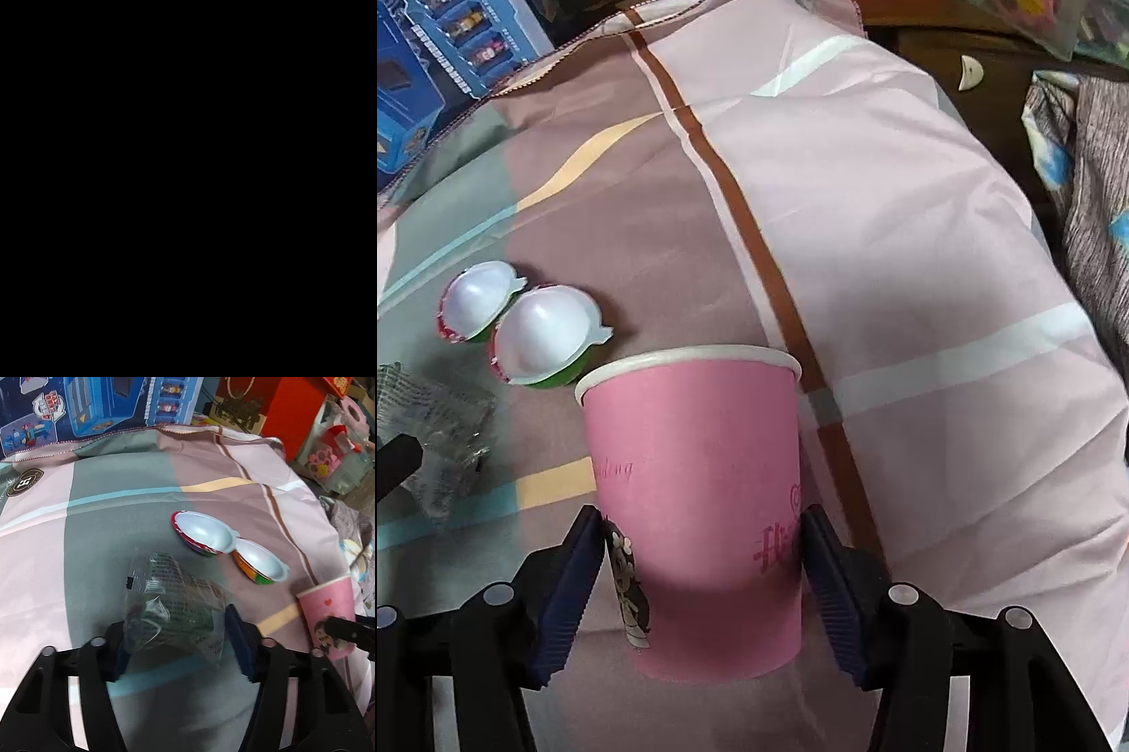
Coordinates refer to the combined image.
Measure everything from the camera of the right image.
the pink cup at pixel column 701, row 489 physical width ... 0.052 m
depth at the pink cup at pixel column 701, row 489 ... 0.094 m
